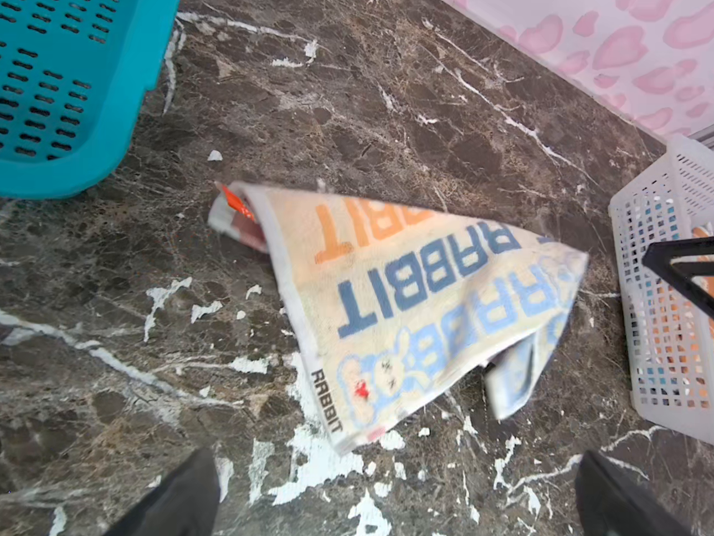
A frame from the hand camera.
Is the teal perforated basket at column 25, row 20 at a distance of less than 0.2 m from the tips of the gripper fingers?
No
